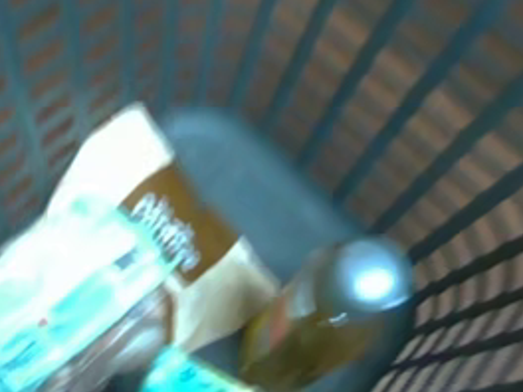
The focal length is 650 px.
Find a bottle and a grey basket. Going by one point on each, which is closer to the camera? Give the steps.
Bottle: pixel (335, 307), depth ≈ 26.9 cm
Grey basket: pixel (436, 60), depth ≈ 32.7 cm
Compare the depths: 26.9 < 32.7
Closer: bottle
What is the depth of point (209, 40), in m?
0.408
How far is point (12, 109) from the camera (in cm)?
32.5
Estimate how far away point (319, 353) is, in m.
0.305
